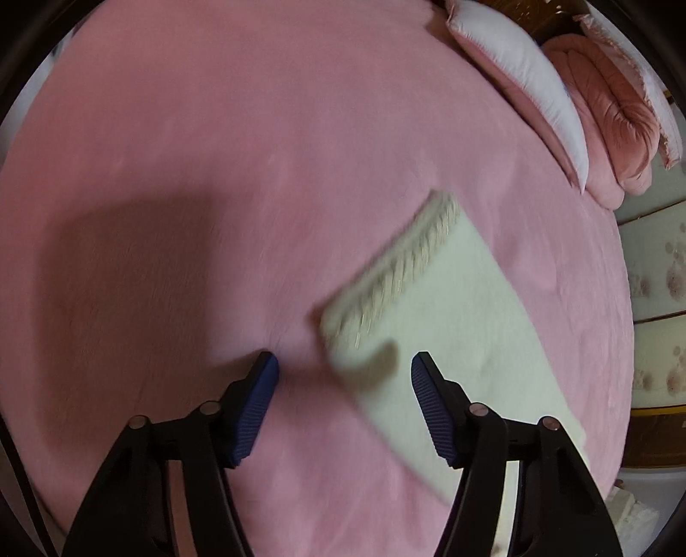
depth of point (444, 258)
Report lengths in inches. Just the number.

6.6

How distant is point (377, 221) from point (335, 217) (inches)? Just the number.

1.1

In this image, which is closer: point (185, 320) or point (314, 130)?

point (185, 320)

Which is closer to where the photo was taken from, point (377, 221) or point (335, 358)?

point (335, 358)

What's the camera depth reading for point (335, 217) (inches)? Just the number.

5.7

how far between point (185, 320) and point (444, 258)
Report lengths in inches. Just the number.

6.2

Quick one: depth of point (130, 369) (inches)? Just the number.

3.7

